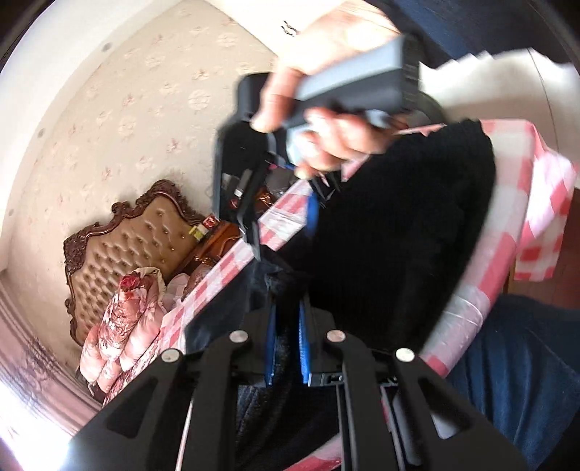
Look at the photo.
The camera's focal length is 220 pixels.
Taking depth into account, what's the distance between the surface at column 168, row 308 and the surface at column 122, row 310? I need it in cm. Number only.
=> 31.8
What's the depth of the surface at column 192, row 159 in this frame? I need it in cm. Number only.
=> 152.1
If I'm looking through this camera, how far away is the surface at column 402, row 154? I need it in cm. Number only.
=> 25.0
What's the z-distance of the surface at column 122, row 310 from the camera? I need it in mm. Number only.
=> 1001
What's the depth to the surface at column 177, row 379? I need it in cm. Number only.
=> 5.3
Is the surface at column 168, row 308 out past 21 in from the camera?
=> Yes
